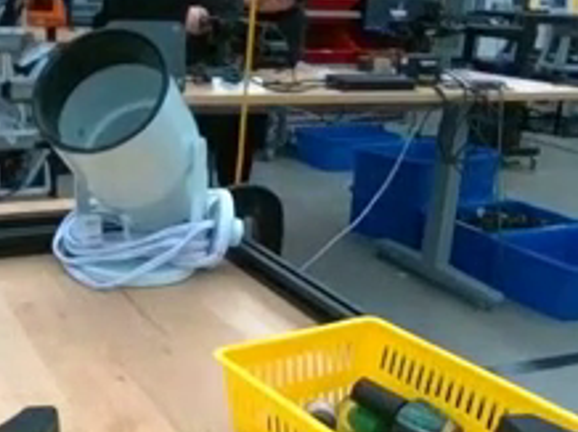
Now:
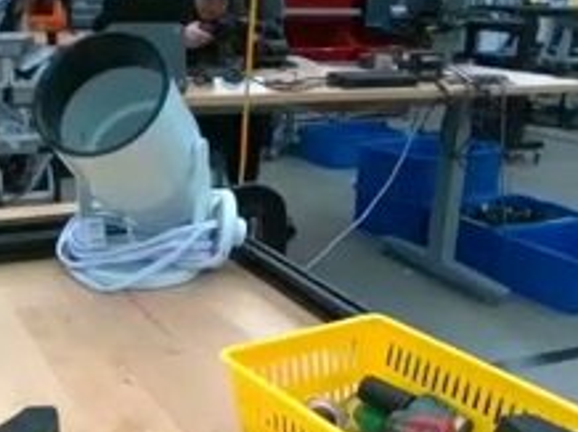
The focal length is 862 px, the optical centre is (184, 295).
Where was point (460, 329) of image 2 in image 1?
[453, 334]
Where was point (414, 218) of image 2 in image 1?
[410, 222]
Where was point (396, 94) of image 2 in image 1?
[394, 97]
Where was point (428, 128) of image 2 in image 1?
[425, 132]
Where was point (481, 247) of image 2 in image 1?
[475, 252]
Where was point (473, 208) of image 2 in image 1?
[468, 213]
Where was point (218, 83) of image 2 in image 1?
[217, 83]
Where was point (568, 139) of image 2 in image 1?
[564, 146]
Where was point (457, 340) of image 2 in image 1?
[451, 345]
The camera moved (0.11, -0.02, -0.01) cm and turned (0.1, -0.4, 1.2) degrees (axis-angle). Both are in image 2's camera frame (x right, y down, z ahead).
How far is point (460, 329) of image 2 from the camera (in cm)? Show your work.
In image 1: (453, 334)
Lens distortion: small
With the camera's turn undone = (453, 334) rotated by (-0.1, 0.4, -1.2) degrees = (460, 330)
Shift in y = 330 − 329 = 1 px, too small to triangulate
Estimated depth ≈ 266.3 cm
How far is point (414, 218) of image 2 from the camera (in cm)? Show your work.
In image 1: (410, 222)
Lens distortion: small
With the camera's turn undone = (410, 222) rotated by (-0.1, 0.4, -1.2) degrees = (415, 219)
Shift in x = 415 − 414 = 1 px, too small to triangulate
Estimated depth ≈ 328.9 cm
